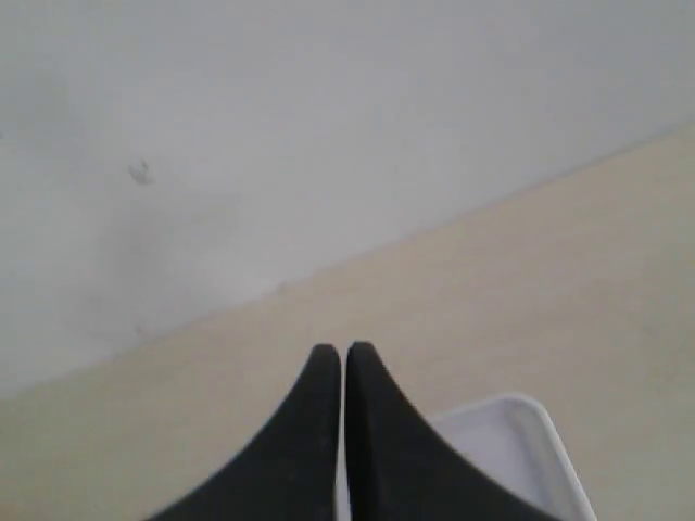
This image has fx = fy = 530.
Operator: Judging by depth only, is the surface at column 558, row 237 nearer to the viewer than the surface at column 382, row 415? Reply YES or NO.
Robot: NO
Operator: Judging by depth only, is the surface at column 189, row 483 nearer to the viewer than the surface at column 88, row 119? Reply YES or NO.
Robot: YES
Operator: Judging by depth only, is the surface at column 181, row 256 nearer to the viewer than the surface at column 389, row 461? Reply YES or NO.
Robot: NO
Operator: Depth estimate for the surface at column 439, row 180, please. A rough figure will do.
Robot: ~27 inches
